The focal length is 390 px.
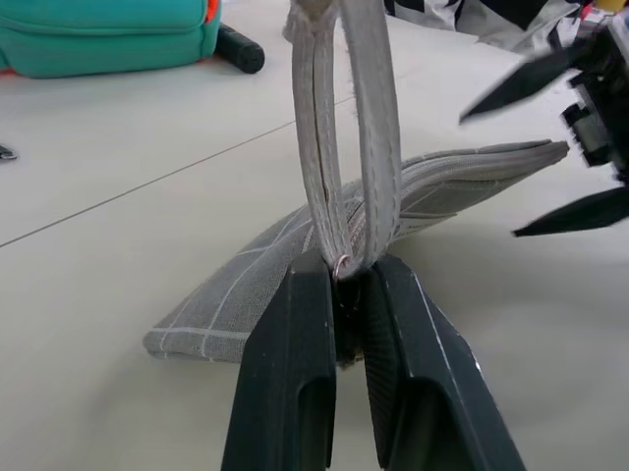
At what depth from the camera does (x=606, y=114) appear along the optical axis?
20.2 cm

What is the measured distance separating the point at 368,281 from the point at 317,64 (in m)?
0.052

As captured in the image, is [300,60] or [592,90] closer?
[300,60]

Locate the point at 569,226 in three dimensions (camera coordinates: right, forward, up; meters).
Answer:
(0.126, 0.184, 0.005)

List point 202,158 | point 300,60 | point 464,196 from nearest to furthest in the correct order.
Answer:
point 300,60 < point 464,196 < point 202,158

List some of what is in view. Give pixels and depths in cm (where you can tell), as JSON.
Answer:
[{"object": "grey plaid pouch", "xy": [413, 196]}, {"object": "teal backpack", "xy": [99, 40]}, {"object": "small metal ring", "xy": [339, 264]}, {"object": "pale worktop", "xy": [119, 255]}, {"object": "black stick", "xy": [241, 50], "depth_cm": 44.6}]

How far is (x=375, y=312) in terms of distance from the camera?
71 millimetres

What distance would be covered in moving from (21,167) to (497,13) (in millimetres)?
1005

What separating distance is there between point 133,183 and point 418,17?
798 mm

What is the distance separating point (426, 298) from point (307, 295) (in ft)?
0.070

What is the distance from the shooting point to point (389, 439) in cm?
6.5

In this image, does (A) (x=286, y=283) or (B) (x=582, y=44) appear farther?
(B) (x=582, y=44)

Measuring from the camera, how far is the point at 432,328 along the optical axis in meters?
0.064

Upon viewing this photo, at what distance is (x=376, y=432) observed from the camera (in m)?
0.071

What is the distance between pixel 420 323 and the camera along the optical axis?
0.210 feet

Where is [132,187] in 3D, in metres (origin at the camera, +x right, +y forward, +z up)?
(-0.131, 0.280, 0.036)

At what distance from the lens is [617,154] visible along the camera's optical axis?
202 mm

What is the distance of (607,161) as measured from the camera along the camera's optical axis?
21.6 cm
